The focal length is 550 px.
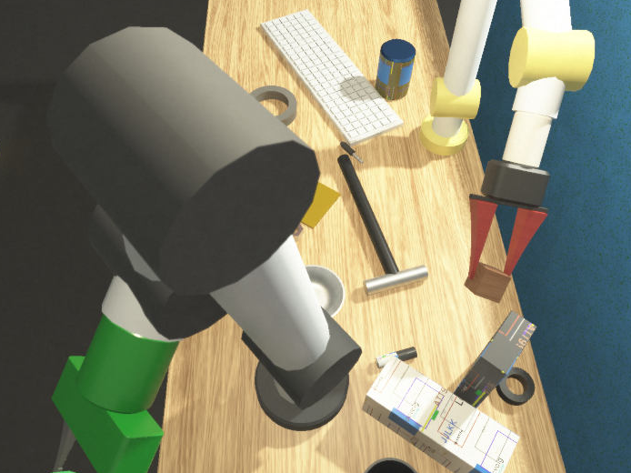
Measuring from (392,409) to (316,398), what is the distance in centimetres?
11.8

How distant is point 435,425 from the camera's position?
756mm

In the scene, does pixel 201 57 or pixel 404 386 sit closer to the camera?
pixel 201 57

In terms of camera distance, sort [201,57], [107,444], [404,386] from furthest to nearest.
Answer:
[404,386] > [107,444] > [201,57]

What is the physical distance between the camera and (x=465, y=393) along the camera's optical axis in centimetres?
79.6

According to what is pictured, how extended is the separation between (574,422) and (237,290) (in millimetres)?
1156

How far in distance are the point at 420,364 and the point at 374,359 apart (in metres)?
0.074

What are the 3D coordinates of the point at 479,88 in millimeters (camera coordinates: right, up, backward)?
(304, 274, -1011)

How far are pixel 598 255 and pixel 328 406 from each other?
69.7cm

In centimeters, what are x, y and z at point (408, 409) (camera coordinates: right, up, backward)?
(12.9, -24.0, -76.7)

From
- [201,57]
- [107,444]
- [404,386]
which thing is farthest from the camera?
[404,386]

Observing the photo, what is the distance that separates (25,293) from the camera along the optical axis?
5.905 feet

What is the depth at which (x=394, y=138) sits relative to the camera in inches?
44.92

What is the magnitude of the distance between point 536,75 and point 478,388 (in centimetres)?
41.9

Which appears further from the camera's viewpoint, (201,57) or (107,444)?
(107,444)

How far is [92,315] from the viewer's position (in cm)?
176.2

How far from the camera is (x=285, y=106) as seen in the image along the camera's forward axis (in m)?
1.185

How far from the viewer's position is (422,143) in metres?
1.126

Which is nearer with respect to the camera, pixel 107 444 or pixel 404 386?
pixel 107 444

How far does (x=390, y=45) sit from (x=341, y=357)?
72.9cm

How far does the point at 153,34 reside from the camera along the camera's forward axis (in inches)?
12.31

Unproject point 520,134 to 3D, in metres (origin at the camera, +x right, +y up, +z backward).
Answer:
(0.262, 0.131, -0.698)

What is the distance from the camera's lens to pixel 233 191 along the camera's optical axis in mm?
273
